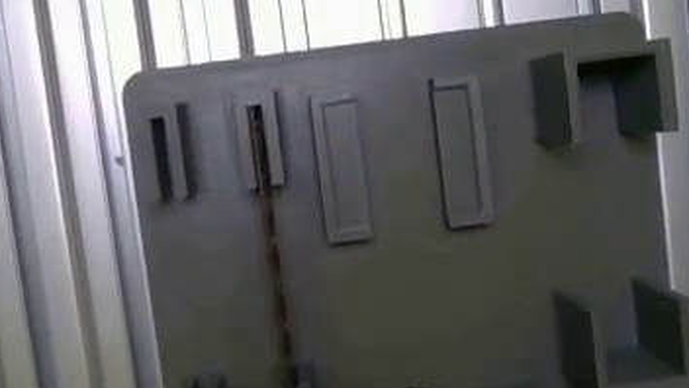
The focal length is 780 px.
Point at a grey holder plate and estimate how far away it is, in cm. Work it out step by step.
Position in the image: (466, 204)
Edge pixels: (157, 337), (665, 270)
Span in pixels = √((665 - 157)² + (337 - 270)²) = 512 px
Actual span ≈ 20.6 cm
Depth = focal length × actual span / span in pixels = 780 × 20.6 / 512 = 31.4 cm
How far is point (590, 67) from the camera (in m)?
0.296
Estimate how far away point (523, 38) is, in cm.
30.3
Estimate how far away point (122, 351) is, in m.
0.316
